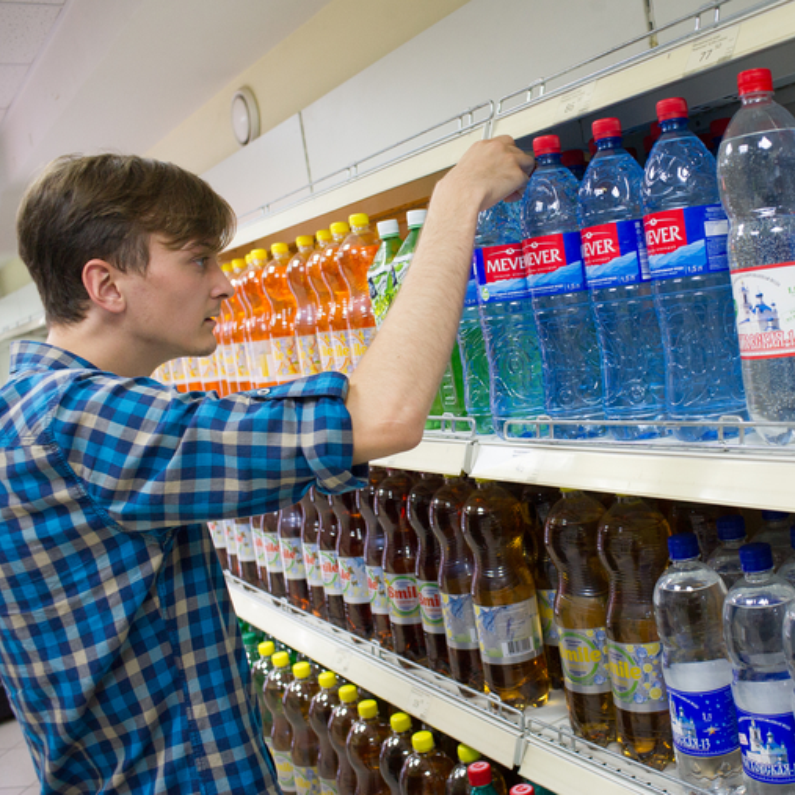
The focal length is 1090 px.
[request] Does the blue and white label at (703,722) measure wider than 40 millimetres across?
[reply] yes
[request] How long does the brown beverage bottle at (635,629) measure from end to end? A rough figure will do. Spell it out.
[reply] two hundred ninety-two millimetres
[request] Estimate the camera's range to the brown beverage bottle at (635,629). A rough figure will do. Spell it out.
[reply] one thousand one hundred eighty-three millimetres
